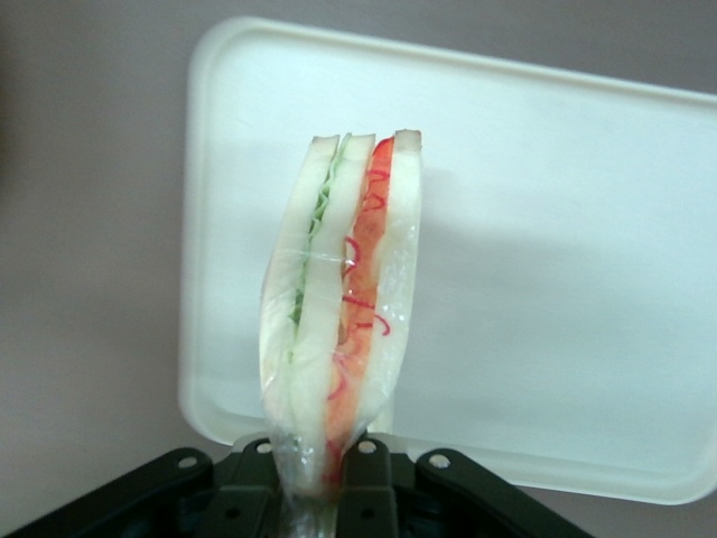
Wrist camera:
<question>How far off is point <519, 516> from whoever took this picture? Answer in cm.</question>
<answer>9</answer>
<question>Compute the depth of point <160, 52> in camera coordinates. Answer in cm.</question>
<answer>24</answer>
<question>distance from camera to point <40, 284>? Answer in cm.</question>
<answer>28</answer>
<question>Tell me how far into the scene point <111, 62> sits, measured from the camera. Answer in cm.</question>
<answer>24</answer>
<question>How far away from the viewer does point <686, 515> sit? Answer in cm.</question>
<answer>32</answer>
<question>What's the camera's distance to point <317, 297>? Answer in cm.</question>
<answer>13</answer>
